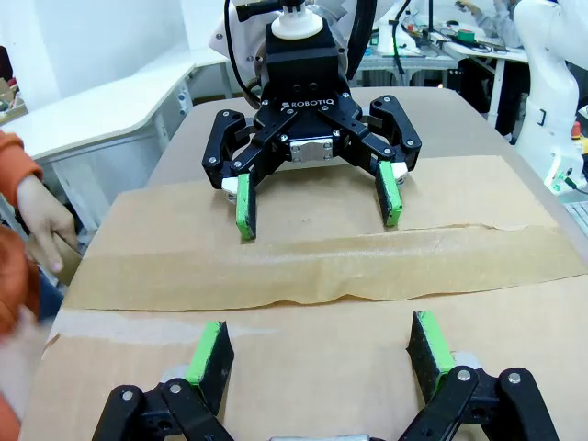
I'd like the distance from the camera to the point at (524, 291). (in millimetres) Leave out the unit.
146
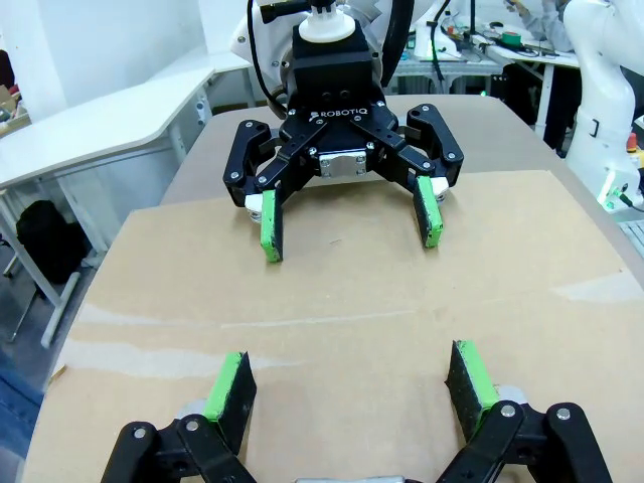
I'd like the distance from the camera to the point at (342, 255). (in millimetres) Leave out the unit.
205
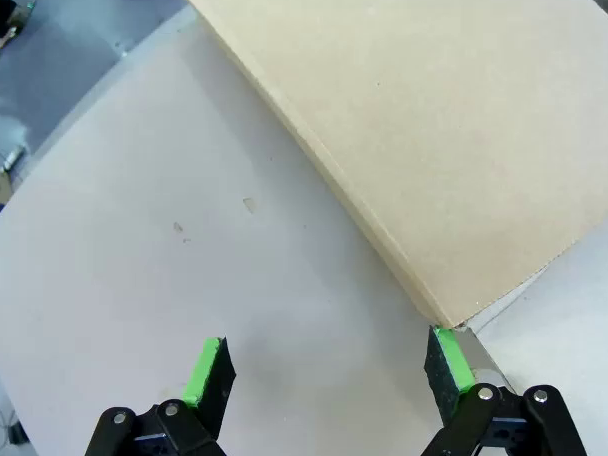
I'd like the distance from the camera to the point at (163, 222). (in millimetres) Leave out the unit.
265
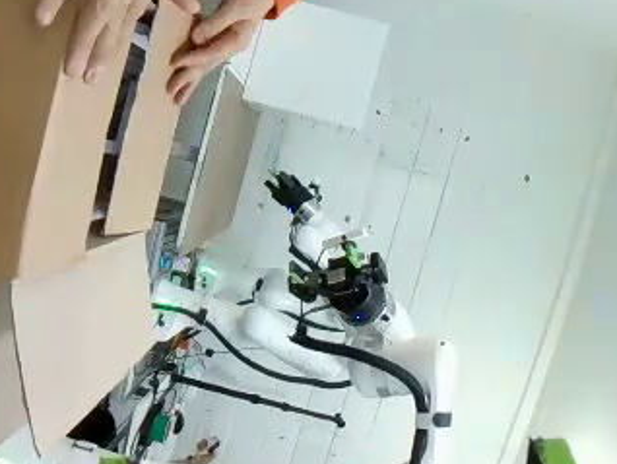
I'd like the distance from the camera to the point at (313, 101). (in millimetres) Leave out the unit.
2319
